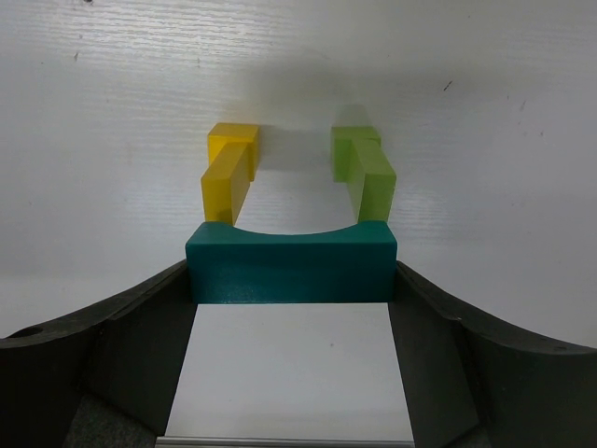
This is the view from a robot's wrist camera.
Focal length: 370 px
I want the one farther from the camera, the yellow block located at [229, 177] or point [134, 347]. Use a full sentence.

In terms of distance to the camera, between the yellow block located at [229, 177] and point [134, 347] the larger belongs to the yellow block located at [229, 177].

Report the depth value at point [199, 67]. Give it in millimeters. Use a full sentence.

Point [199, 67] lies at roughly 197 mm from the camera.

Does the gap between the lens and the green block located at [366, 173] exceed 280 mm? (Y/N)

N.

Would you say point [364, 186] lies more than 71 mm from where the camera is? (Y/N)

Y.

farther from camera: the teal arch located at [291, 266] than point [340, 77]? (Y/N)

N.

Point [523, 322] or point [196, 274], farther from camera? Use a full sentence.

Of point [523, 322] and point [196, 274], the more remote from the camera is point [523, 322].

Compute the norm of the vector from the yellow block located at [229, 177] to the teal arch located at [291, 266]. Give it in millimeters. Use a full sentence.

The real-world distance between the yellow block located at [229, 177] and the teal arch located at [291, 266] is approximately 48 mm.

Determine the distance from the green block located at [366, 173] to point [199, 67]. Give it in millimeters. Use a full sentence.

As the crow flies, the green block located at [366, 173] to point [199, 67] is 114 mm.

